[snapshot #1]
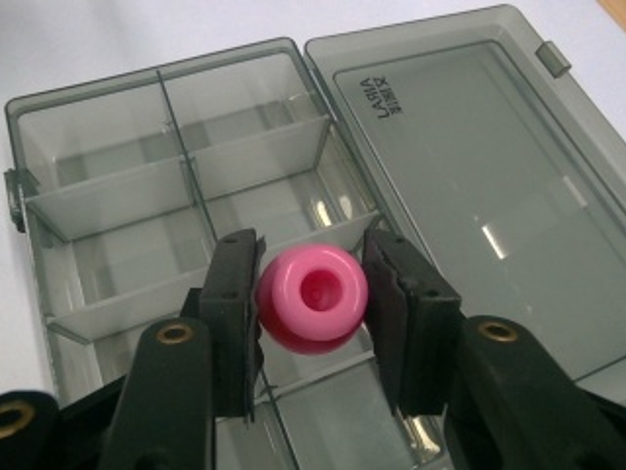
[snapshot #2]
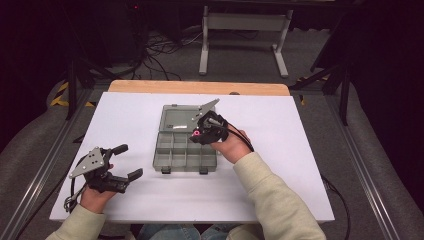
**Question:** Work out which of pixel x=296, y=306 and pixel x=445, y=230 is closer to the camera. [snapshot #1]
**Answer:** pixel x=296, y=306

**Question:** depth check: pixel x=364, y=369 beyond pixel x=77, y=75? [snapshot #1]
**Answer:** no

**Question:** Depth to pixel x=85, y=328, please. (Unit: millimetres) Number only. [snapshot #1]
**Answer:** 152

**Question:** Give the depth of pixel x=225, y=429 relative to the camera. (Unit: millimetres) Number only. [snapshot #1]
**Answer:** 167

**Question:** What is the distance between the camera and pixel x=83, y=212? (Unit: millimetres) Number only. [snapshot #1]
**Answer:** 170

